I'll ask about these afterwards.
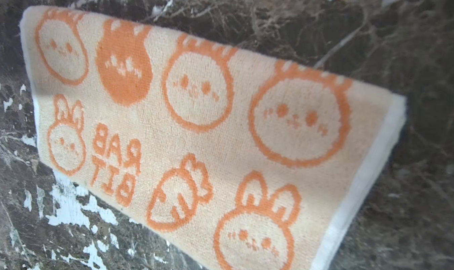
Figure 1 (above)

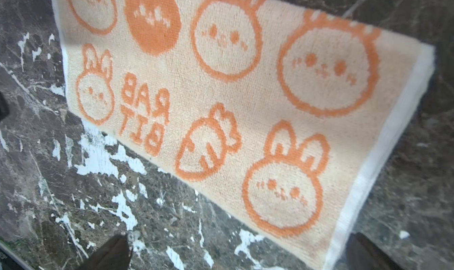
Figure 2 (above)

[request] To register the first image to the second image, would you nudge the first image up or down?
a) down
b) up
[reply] b
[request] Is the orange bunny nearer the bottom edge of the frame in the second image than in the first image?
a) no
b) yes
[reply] a
